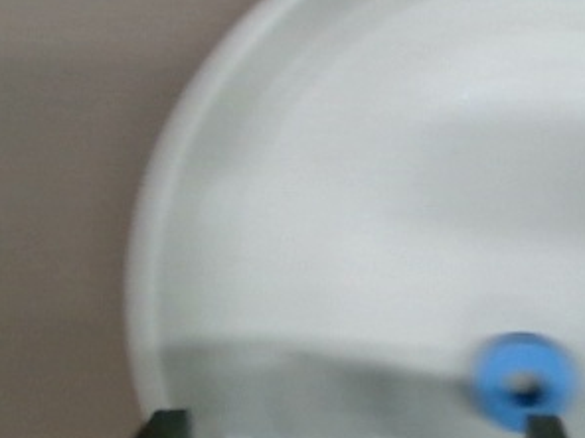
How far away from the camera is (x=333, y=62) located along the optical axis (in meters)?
0.18

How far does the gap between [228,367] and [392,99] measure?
0.263 ft

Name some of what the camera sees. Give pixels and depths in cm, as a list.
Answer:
- beige plate [370,89]: 18.1 cm

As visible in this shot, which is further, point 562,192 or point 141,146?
point 141,146

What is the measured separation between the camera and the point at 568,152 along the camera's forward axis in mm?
176

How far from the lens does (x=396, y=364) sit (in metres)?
0.20

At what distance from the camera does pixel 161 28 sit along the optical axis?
19.8cm

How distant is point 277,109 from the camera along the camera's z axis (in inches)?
7.16

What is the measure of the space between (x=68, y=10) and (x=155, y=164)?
4.5 centimetres

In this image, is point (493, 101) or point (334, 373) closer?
point (493, 101)

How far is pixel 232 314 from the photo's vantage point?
20.0 cm

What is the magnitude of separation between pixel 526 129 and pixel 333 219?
0.173ft

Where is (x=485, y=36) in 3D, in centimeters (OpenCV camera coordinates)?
(4.5, -4.2, 17.1)

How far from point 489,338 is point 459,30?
78 millimetres

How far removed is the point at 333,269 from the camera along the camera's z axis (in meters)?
0.20

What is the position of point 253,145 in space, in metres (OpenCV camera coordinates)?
(-0.009, -0.018, 0.185)

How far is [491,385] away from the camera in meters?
0.19
